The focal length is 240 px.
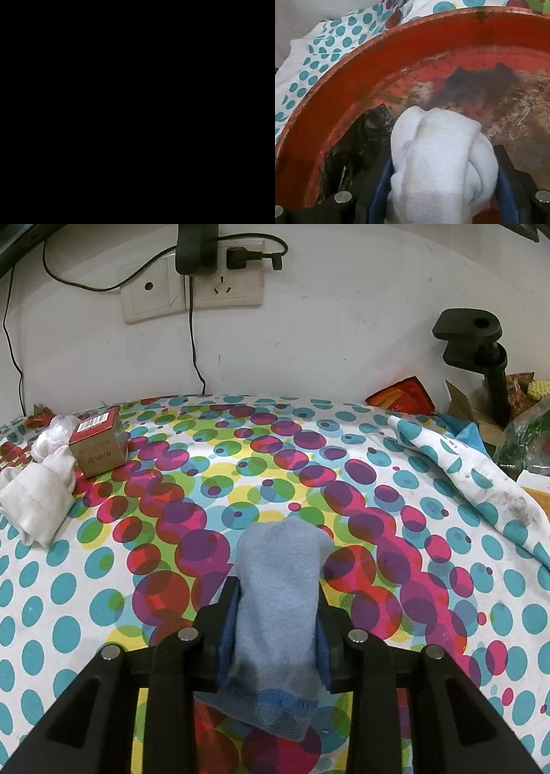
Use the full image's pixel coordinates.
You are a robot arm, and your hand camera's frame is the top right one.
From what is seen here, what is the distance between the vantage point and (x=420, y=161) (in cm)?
8.6

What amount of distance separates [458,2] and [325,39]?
1.174 ft

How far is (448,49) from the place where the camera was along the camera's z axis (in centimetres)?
21.6

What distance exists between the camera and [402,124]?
3.92 inches

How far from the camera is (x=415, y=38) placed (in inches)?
8.04

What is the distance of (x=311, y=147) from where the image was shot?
0.18 metres

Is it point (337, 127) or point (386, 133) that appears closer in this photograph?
point (386, 133)

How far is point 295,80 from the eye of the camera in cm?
47.2

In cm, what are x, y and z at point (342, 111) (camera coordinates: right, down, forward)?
(-6.2, 0.0, 20.2)

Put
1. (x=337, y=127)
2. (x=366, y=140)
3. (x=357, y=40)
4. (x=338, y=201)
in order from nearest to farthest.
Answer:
(x=338, y=201), (x=366, y=140), (x=337, y=127), (x=357, y=40)

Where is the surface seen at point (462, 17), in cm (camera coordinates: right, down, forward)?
(4.3, -8.3, 19.4)

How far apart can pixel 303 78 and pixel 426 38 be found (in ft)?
1.18

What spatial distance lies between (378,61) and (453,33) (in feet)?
0.24

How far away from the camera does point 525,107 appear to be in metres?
0.17

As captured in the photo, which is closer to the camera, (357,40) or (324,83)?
(324,83)

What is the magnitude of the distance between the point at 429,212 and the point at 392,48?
155mm

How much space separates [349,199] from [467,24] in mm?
176

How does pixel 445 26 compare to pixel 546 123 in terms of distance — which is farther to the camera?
pixel 445 26

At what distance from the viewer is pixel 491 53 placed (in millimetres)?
208

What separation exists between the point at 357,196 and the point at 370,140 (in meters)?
0.07

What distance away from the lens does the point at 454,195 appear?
7.9cm

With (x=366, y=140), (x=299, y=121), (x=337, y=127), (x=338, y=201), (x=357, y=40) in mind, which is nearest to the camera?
(x=338, y=201)

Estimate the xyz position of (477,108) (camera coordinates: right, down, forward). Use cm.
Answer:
(5.2, -0.3, 18.5)
